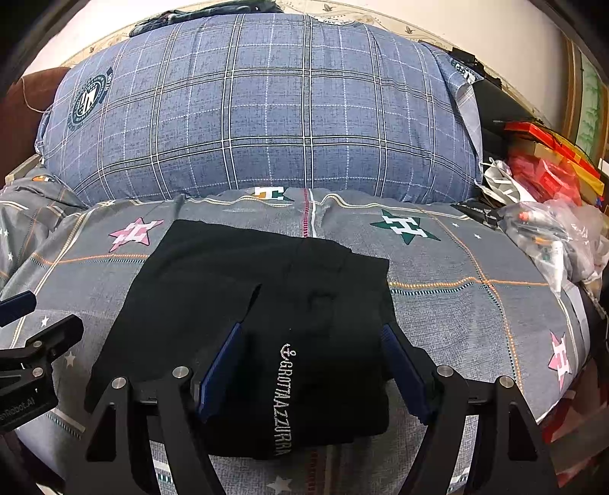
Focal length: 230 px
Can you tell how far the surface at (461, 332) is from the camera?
19.1 centimeters
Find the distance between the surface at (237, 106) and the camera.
36.5 centimeters
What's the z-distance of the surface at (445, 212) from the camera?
42.6 centimeters
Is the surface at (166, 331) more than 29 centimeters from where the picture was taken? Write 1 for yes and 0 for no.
0
